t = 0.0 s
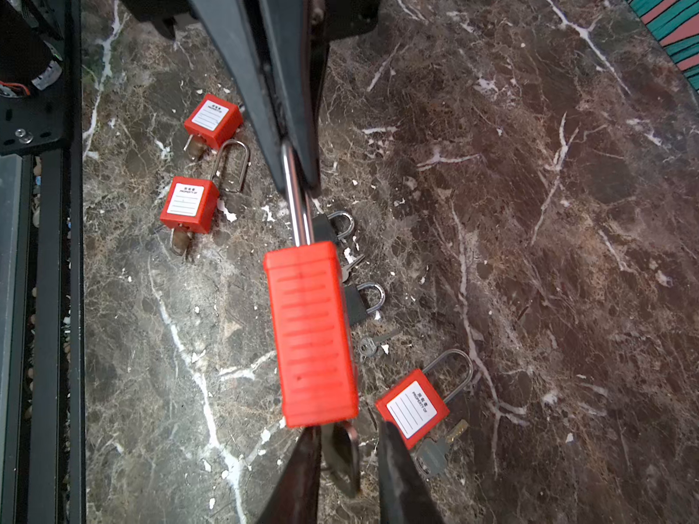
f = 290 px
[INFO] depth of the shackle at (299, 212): 0.093 m
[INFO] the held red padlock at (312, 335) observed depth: 0.080 m
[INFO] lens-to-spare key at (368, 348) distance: 0.261 m
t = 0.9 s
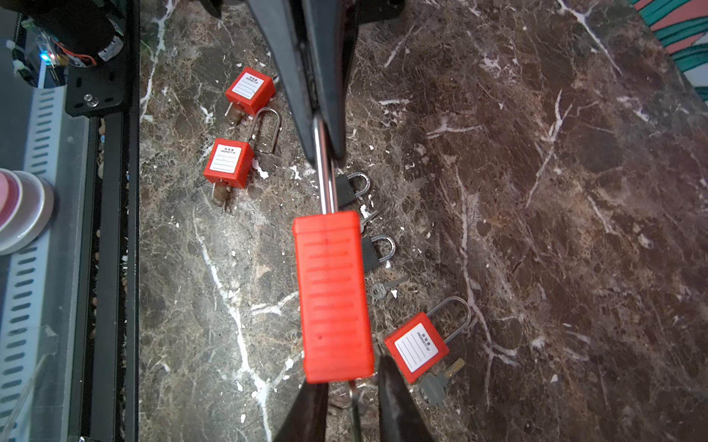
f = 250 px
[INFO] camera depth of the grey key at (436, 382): 0.232 m
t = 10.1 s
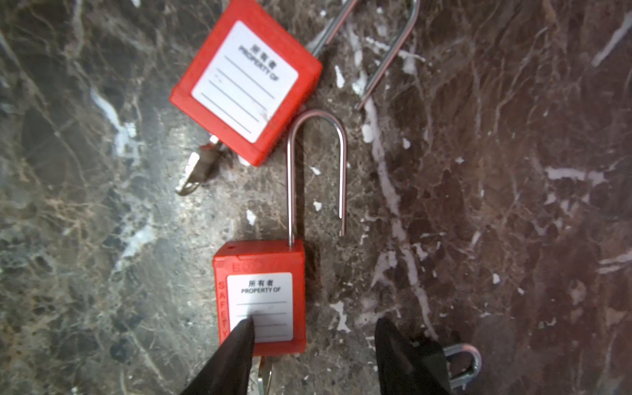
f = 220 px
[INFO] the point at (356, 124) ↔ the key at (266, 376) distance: 0.128 m
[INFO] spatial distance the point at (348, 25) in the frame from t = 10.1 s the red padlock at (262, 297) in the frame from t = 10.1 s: 0.120 m
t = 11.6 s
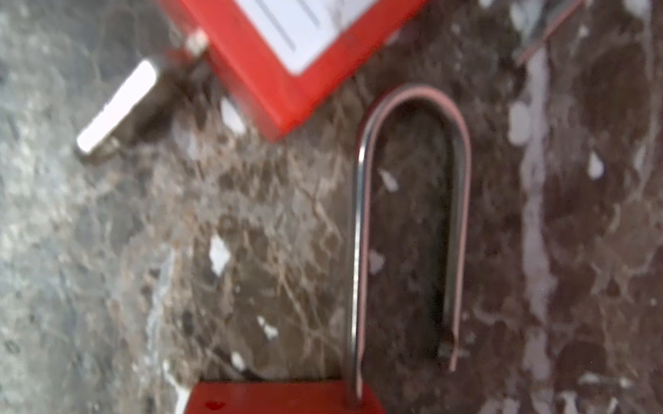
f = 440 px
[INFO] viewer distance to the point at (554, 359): 0.110 m
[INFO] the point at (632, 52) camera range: 0.108 m
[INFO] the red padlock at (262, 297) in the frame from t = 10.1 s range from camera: 0.095 m
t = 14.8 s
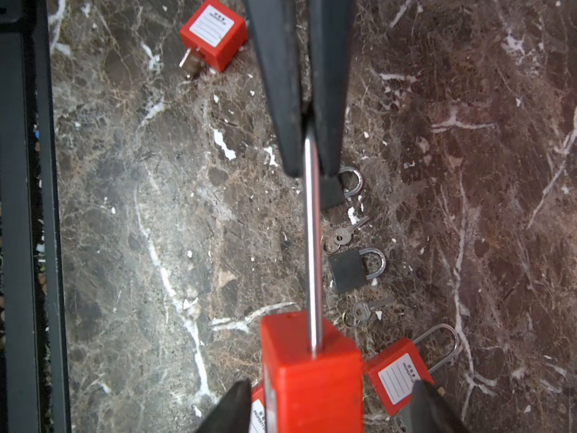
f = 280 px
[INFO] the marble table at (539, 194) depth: 0.261 m
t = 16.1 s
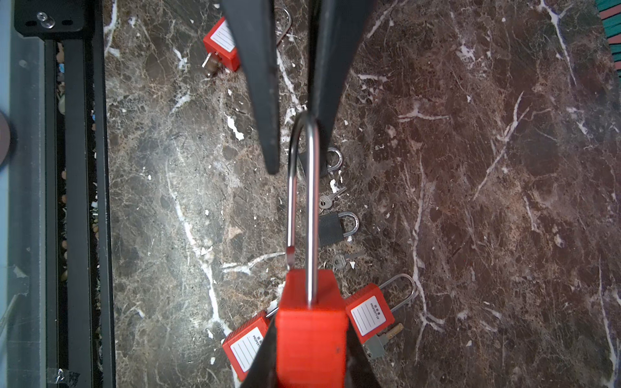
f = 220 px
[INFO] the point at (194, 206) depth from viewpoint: 0.243 m
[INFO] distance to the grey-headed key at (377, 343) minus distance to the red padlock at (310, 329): 0.183 m
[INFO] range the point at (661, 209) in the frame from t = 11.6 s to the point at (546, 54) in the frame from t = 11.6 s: 0.045 m
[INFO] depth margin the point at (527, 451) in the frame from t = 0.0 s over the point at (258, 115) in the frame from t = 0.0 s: 0.145 m
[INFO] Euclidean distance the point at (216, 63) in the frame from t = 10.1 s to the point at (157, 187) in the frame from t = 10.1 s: 0.060 m
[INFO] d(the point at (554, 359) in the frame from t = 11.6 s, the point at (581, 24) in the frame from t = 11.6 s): 0.070 m
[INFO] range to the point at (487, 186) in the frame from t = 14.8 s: 0.263 m
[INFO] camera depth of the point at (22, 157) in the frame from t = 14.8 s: 0.273 m
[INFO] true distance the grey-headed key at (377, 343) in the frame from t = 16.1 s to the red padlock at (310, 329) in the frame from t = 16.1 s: 0.230 m
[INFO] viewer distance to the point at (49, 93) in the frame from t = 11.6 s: 0.079 m
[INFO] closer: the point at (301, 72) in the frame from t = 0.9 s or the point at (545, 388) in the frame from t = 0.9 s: the point at (301, 72) in the frame from t = 0.9 s
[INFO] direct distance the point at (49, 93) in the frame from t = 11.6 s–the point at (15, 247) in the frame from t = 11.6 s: 0.029 m
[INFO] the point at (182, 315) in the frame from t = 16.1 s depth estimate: 0.230 m
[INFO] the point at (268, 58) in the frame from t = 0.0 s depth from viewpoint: 0.097 m
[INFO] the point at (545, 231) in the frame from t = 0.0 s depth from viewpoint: 0.302 m
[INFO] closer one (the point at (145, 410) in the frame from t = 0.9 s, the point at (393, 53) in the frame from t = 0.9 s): the point at (145, 410) in the frame from t = 0.9 s
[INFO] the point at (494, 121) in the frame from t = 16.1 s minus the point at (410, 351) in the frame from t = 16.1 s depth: 0.047 m
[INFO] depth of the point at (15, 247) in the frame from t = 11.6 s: 0.079 m
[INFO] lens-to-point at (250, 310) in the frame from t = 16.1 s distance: 0.237 m
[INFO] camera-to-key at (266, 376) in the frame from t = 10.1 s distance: 0.115 m
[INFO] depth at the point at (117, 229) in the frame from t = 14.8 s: 0.261 m
